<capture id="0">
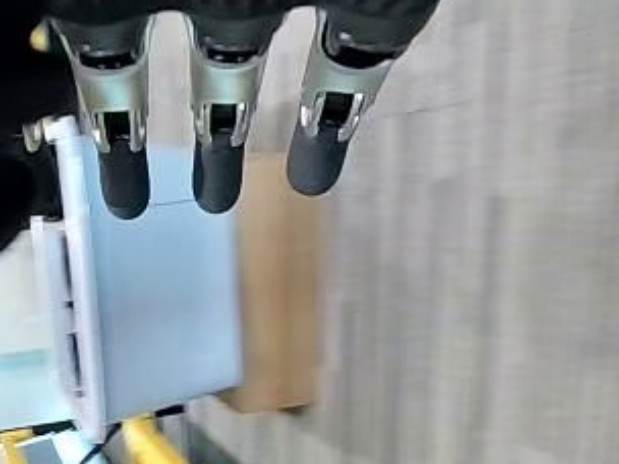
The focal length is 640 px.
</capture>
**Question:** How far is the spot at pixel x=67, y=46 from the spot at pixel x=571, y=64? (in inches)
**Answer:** 23.7 inches

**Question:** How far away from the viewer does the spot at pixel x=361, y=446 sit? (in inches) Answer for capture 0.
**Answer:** 36.3 inches

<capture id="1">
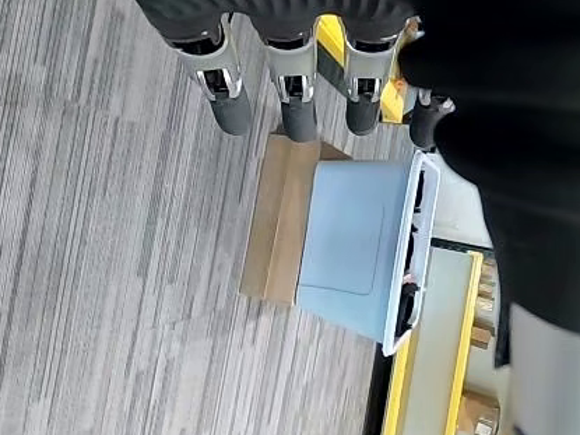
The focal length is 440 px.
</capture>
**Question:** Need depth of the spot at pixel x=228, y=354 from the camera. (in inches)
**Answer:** 41.9 inches

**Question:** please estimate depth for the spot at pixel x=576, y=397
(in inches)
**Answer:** 2.4 inches

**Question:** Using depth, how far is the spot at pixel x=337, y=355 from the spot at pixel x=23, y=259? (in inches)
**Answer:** 50.4 inches

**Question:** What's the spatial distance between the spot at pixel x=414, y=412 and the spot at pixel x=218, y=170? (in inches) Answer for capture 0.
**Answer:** 28.3 inches

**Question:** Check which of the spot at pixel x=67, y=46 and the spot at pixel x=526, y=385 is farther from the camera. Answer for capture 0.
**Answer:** The spot at pixel x=526, y=385

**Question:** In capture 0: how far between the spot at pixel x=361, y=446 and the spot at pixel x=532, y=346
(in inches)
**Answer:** 12.9 inches

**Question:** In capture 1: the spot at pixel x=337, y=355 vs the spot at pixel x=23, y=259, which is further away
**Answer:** The spot at pixel x=337, y=355

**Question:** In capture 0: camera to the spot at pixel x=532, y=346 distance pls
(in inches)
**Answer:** 27.5 inches

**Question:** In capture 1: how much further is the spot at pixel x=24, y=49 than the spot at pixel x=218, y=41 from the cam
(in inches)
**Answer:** 17.2 inches

